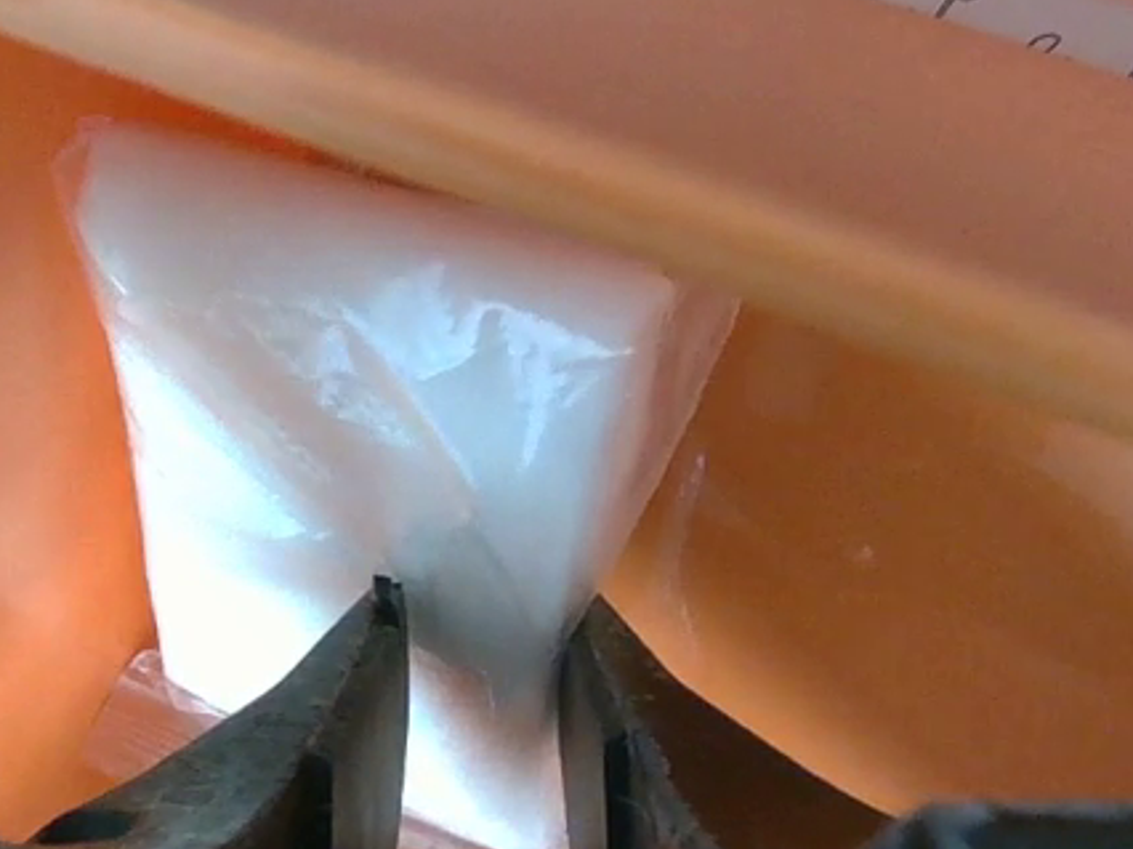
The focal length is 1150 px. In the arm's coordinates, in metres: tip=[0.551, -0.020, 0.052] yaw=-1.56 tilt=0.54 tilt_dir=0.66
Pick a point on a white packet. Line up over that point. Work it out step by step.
White packet: pixel (408, 376)
Where the gripper would land: (480, 612)
Error right in the picture ≈ -0.003 m
Error up in the picture ≈ 0.037 m
Picture right, in the arm's axes = (cos(yaw), sin(yaw)) = (cos(-1.56), sin(-1.56)) = (0.011, -1.000)
Picture up, in the arm's axes = (-sin(yaw), cos(yaw)) = (1.000, 0.011)
Move = error right * picture right + error up * picture up = -0.003 * (0.011, -1.000) + 0.037 * (1.000, 0.011) = (0.037, 0.003) m
Goal = tip + move = (0.551, -0.020) + (0.037, 0.003) = (0.588, -0.017) m
Length of the move = sqrt(0.037^2 + 0.003^2) = 0.037 m
Lined up already (within 0.02 m)? 0.037 >= 0.02, so no
